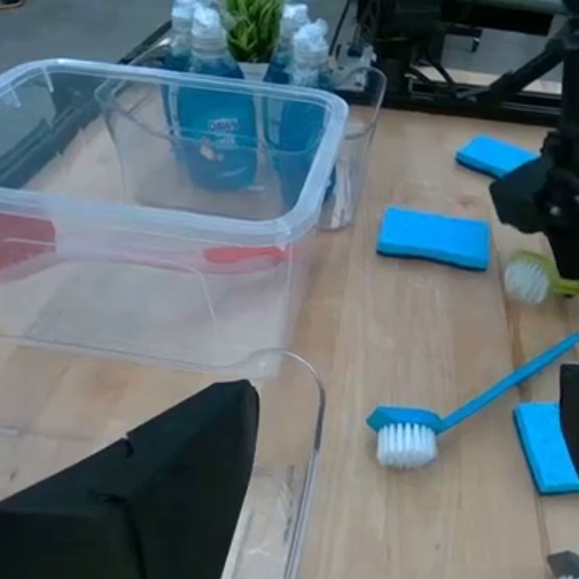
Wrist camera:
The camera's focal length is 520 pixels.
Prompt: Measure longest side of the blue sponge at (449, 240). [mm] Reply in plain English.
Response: The true length of the blue sponge at (449, 240), not its pixel size, is 103 mm.

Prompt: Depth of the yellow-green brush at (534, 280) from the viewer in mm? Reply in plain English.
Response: The photo places the yellow-green brush at (534, 280) at a depth of 445 mm.

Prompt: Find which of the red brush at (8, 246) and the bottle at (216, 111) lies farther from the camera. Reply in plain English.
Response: Of the red brush at (8, 246) and the bottle at (216, 111), the one with the larger depth is the bottle.

